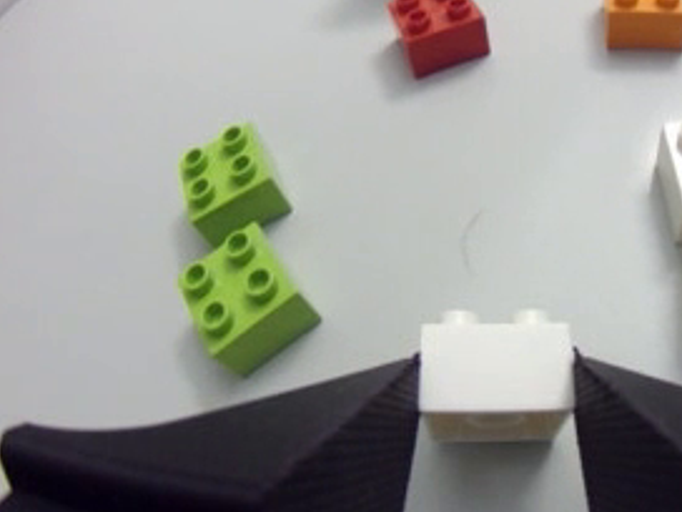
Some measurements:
Q1. Which is farther from the spot the photo was taken from, the single white brick @ (497,365) or pixel (660,184)?
A1. pixel (660,184)

Q2. So how far away from us is pixel (18,340) in this picture? I need it in centimetres. Round it.
A2. 22 cm

Q3. How far off is pixel (96,94) from whoever took this picture? I need it in centimetres. Round it.
A3. 29 cm

